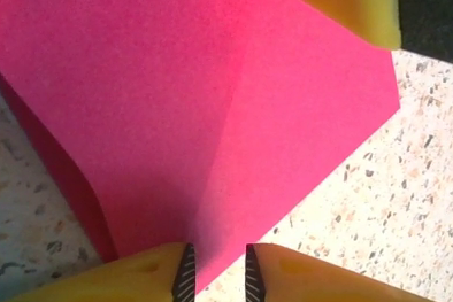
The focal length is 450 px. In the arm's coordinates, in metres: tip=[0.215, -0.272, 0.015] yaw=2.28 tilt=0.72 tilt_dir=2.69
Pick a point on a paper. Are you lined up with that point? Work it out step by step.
Paper: pixel (201, 95)
Where the gripper would land if it went straight down: (200, 251)
Gap right in the image ≈ 0.000 m
Gap up in the image ≈ 0.035 m
Image right, in the arm's axes = (cos(yaw), sin(yaw)) = (cos(2.28), sin(2.28)) = (-0.651, 0.759)
Image up, in the arm's axes = (-sin(yaw), cos(yaw)) = (-0.759, -0.651)
Move = gap right × image right + gap up × image up = 0.000 × (-0.651, 0.759) + 0.035 × (-0.759, -0.651) = (-0.027, -0.023) m
Goal = tip + move = (0.215, -0.272) + (-0.027, -0.023) = (0.188, -0.295) m
Distance to move = √((-0.027)² + (-0.023)²) = 0.035 m
Lined up (within 0.02 m)? 0.035 ≥ 0.02, so no
